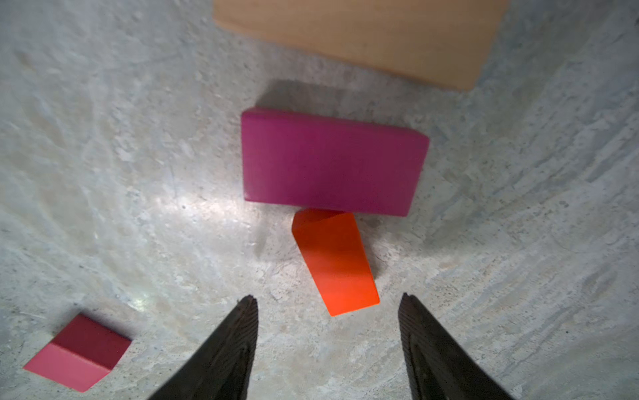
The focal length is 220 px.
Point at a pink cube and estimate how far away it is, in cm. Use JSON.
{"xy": [83, 353], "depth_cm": 11.1}
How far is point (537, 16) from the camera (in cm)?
7.7
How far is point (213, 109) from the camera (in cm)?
8.1
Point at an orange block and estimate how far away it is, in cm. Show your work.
Location: (324, 231)
Edges: (307, 267), (363, 249)
Apparent size = sqrt((363 - 307)^2 + (267 - 249)^2) = 59 px
True size: about 2.4 cm
Distance from the camera = focal length * true size / apparent size = 220 * 2.4 / 59 = 8.9 cm
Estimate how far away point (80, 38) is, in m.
0.071
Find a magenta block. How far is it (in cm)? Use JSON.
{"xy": [316, 161], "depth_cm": 7.5}
